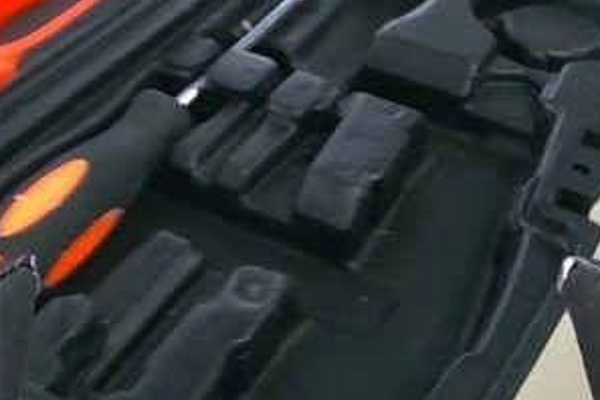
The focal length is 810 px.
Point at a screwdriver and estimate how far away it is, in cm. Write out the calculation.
Location: (69, 207)
Edge pixels: (60, 157), (120, 217)
Span in pixels = sqrt((120 - 60)^2 + (217 - 157)^2) = 85 px
Physical span ≈ 2.1 cm
Distance = focal length * physical span / span in pixels = 810 * 2.1 / 85 = 20.0 cm
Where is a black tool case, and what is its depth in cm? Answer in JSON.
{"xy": [304, 332], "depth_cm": 19.4}
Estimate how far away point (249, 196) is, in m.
0.22
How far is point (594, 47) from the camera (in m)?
0.26
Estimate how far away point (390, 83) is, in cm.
25.1
